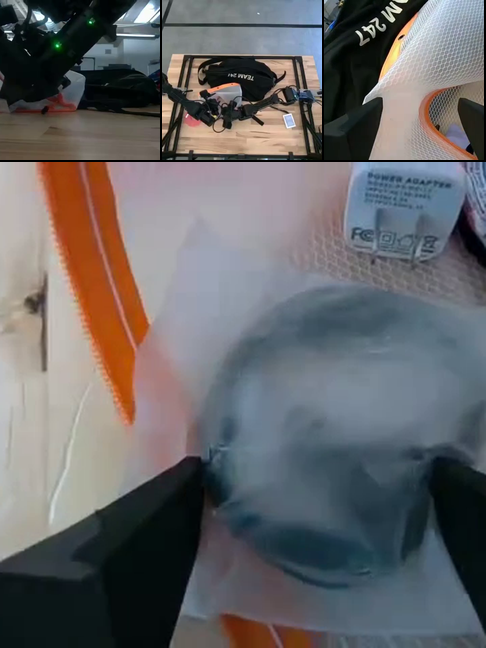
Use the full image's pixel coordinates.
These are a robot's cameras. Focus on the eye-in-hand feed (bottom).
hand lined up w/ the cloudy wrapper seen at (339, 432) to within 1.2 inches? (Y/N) Y
